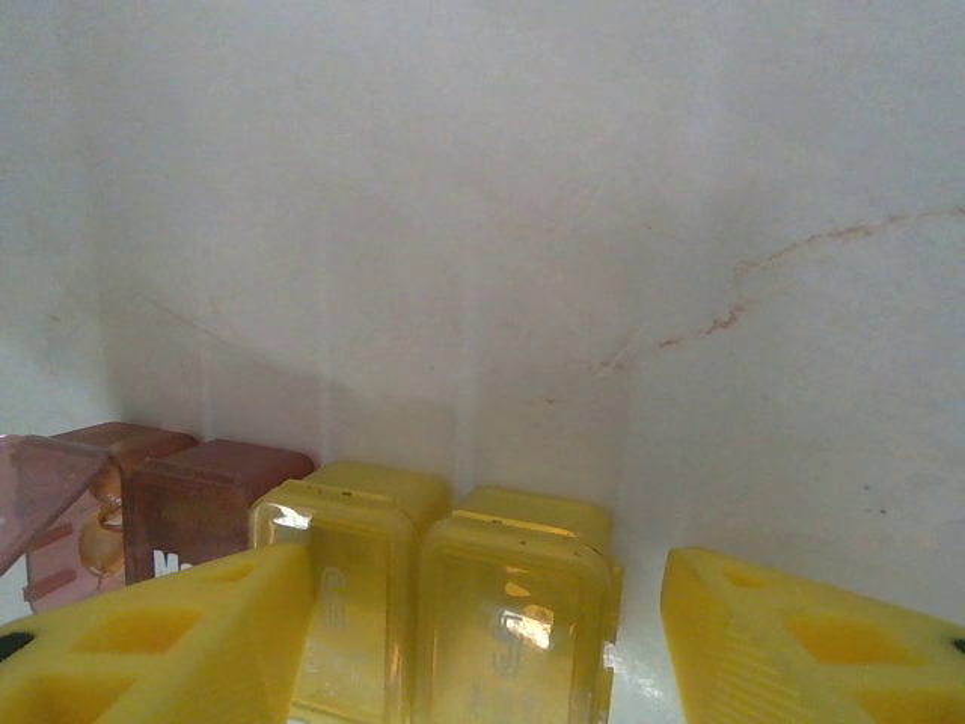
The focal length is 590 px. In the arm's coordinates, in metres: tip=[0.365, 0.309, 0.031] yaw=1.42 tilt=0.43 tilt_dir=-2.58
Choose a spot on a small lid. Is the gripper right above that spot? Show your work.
Small lid: at (45, 474)
Going straight down, the gripper lands at: (488, 574)
Error right in the image: about -0.082 m
Error up in the image: about 0.011 m
Image right, in the arm's axes = (cos(yaw), sin(yaw)) = (cos(1.42), sin(1.42)) = (0.150, 0.989)
Image up, in the arm's axes = (-sin(yaw), cos(yaw)) = (-0.989, 0.150)
Move = error right * image right + error up * image up = -0.082 * (0.150, 0.989) + 0.011 * (-0.989, 0.150) = (-0.023, -0.079) m
New position = tip + move = (0.365, 0.309) + (-0.023, -0.079) = (0.342, 0.230) m
Length of the move = sqrt((-0.023)^2 + (-0.079)^2) = 0.082 m
Lined up (within 0.02 m)? 0.082 >= 0.02, so no
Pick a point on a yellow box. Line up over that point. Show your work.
Yellow box: at (520, 579)
Going straight down, the gripper lands at: (488, 574)
Error right in the image: about 0.007 m
Error up in the image: about 0.004 m
Image right, in the arm's axes = (cos(yaw), sin(yaw)) = (cos(1.42), sin(1.42)) = (0.150, 0.989)
Image up, in the arm's axes = (-sin(yaw), cos(yaw)) = (-0.989, 0.150)
Move = error right * image right + error up * image up = 0.007 * (0.150, 0.989) + 0.004 * (-0.989, 0.150) = (-0.003, 0.008) m
New position = tip + move = (0.365, 0.309) + (-0.003, 0.008) = (0.362, 0.317) m
Length of the move = sqrt((-0.003)^2 + 0.008^2) = 0.009 m
Lined up before moving (within 0.02 m)? 0.009 < 0.02, so yes
